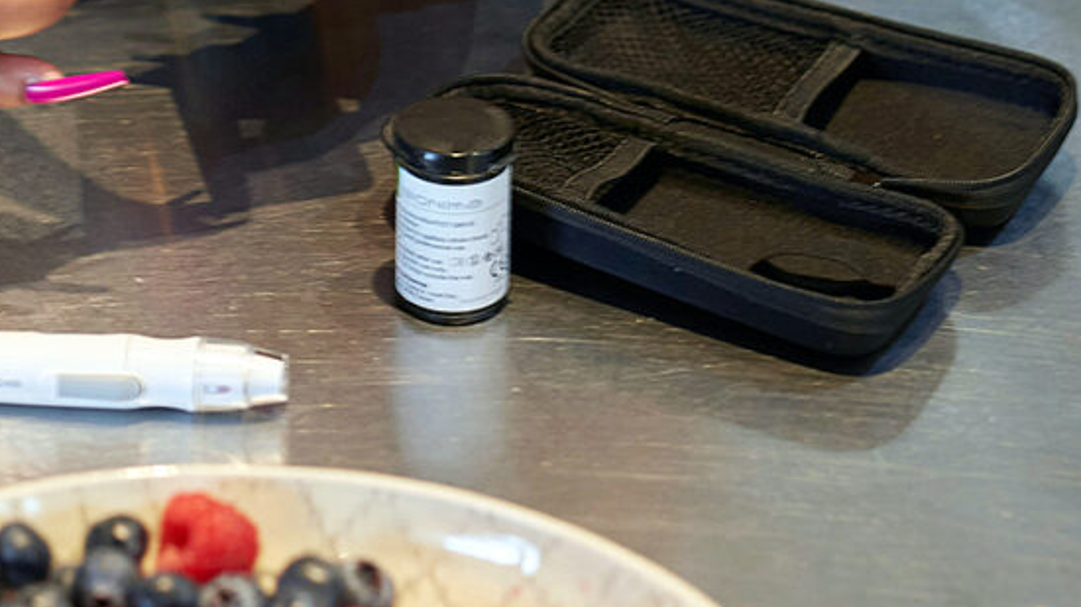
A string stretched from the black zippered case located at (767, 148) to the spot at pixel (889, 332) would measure 7 centimetres.
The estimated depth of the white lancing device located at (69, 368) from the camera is 65 centimetres.
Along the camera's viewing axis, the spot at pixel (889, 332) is 65 centimetres out.
